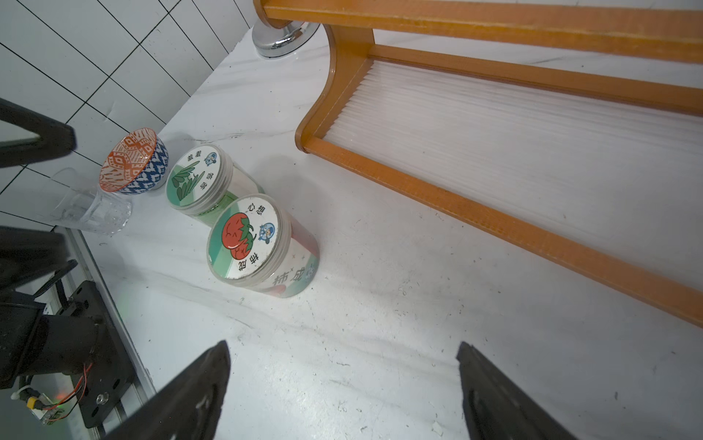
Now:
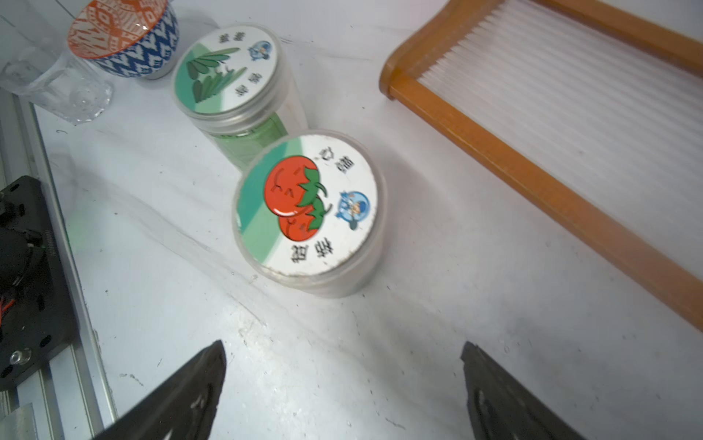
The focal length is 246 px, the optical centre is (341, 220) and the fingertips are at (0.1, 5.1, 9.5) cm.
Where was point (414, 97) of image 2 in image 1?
[318, 149]
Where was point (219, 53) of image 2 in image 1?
[188, 167]
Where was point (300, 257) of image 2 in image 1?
[243, 267]
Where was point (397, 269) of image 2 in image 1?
[330, 264]
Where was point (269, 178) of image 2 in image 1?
[223, 230]
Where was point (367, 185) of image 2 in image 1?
[272, 217]
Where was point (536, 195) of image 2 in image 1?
[399, 188]
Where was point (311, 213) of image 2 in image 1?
[246, 242]
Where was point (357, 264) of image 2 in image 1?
[275, 262]
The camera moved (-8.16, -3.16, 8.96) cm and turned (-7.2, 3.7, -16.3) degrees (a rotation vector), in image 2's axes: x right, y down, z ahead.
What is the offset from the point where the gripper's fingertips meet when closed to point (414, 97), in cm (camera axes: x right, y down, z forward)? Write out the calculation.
Match in image 1: (318, 149)
Lens distortion: small
Without the rotation = (318, 149) rotated by (7.2, -3.7, 16.3) degrees = (327, 108)
Shift in x = 327 - 414 = -87 px
Pixels from centre = 327 - 341 = -14 px
Depth = (focal length * move right - pixels from centre * move ahead) / shift = (246 * (-8.16) - (-14) * 8.96) / (-87) = (-2007.36 - (-125.44)) / (-87) = -1881.92 / (-87) = 21.6 cm
Right of the camera ~ 6.4 cm
Down from the camera ~ -10.1 cm
From the fingertips = (right, down, depth) - fingertips = (6.4, -10.1, 21.6) - (0.1, 5.1, 9.5) = (6.3, -15.2, 12.1) cm
Would the fingertips close on that exact spot? no
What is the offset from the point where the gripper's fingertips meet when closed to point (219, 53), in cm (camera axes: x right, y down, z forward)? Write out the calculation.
Match in image 1: (188, 167)
Lens distortion: small
Without the rotation = (188, 167) rotated by (7.2, -3.7, 16.3) degrees = (185, 83)
Shift in x = 185 - 219 = -34 px
Pixels from centre = 185 - 341 = -156 px
Depth = (focal length * move right - pixels from centre * move ahead) / shift = (246 * (-8.16) - (-156) * 8.96) / (-34) = (-2007.36 - (-1397.76)) / (-34) = -609.6 / (-34) = 17.9 cm
Right of the camera ~ -8.9 cm
Down from the camera ~ -11.3 cm
From the fingertips = (right, down, depth) - fingertips = (-8.9, -11.3, 17.9) - (0.1, 5.1, 9.5) = (-9.0, -16.4, 8.4) cm
Would the fingertips close on that exact spot? no
